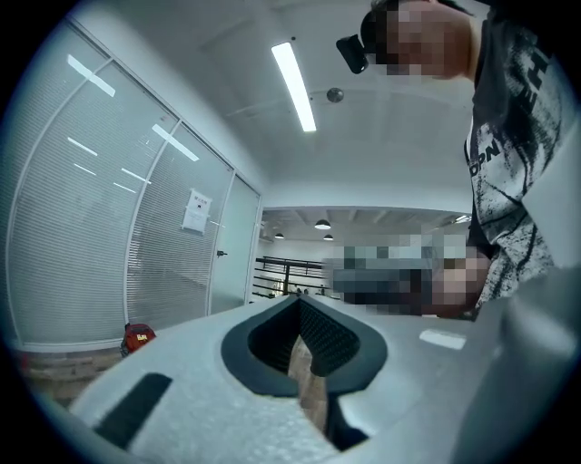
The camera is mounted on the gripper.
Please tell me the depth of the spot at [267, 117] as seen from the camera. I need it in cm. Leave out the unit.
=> 211.6
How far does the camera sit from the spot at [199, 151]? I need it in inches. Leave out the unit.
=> 55.4
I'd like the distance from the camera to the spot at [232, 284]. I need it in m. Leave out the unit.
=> 2.207
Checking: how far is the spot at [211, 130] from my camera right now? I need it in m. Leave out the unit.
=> 1.485
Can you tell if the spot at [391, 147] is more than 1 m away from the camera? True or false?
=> True
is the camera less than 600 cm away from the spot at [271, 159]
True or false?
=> True
